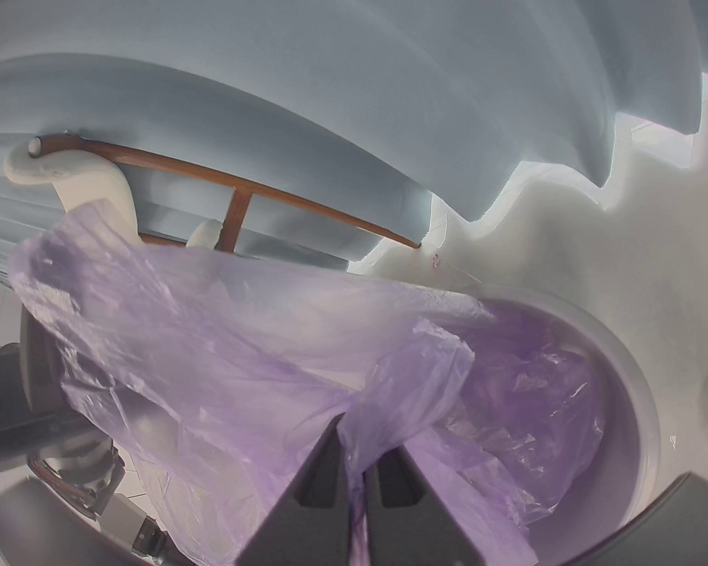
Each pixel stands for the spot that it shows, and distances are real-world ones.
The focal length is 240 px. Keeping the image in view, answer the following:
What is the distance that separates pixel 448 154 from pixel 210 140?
0.319 m

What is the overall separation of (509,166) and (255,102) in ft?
1.265

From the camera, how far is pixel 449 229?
0.458 meters

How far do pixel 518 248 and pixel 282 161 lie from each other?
0.381 m

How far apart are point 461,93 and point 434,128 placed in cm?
5.7

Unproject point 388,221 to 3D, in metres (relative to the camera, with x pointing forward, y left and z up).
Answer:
(0.425, -0.062, 0.112)

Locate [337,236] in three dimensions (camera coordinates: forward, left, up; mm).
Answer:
(574, 40, 112)

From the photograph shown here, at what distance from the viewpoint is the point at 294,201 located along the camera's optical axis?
1.154ft

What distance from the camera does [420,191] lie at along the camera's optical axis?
43.3cm

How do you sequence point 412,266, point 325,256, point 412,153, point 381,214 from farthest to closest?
1. point 325,256
2. point 412,266
3. point 381,214
4. point 412,153

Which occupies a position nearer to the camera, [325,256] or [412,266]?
[412,266]

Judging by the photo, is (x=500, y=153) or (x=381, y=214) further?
(x=381, y=214)

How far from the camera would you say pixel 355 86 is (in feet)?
0.691

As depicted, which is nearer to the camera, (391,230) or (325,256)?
(391,230)

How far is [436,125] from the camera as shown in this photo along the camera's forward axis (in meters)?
0.256

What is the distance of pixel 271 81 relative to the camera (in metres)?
0.188

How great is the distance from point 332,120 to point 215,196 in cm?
31.0

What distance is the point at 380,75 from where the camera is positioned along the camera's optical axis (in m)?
0.206

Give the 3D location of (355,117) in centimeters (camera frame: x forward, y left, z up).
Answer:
(23.5, 0.0, 18.4)

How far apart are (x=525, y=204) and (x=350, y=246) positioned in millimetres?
409

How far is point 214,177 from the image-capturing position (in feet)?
0.988

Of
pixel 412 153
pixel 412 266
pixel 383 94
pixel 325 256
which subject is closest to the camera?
pixel 383 94

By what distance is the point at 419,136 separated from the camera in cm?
26.4
